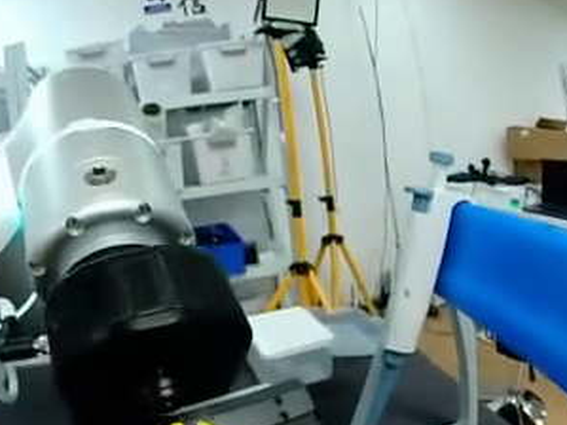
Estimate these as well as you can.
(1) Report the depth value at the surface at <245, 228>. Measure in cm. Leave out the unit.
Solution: 239.2
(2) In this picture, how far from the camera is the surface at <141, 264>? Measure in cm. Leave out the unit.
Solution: 10.7
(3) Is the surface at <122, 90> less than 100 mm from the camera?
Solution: no
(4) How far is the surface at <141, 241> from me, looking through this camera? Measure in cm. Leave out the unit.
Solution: 18.2
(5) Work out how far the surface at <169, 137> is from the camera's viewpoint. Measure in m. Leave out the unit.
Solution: 1.857
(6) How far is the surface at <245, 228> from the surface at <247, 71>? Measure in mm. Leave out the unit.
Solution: 973
